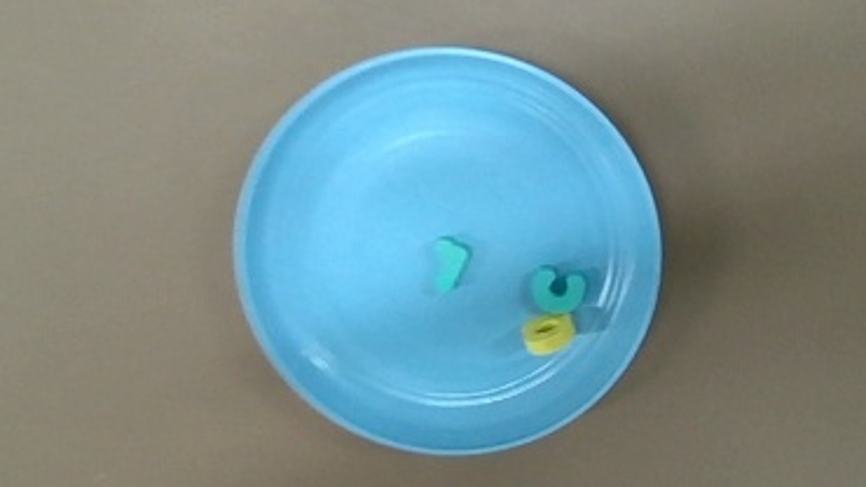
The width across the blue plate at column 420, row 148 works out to 19.7 cm.
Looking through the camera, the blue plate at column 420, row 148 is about 42.7 cm away.
